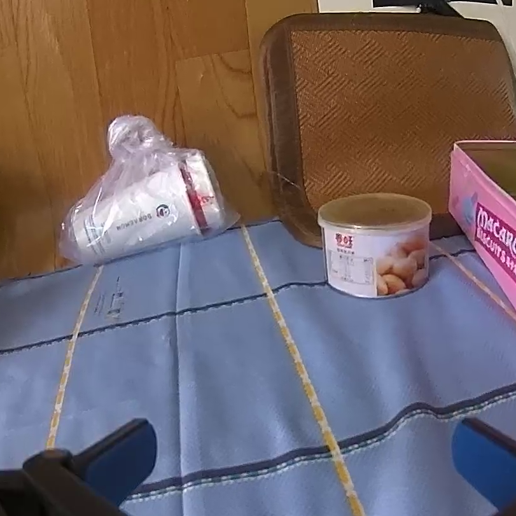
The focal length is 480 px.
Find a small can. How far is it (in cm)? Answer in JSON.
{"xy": [375, 235], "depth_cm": 31.4}
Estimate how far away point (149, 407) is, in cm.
25.8
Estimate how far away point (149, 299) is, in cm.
36.9
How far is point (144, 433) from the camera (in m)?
0.121
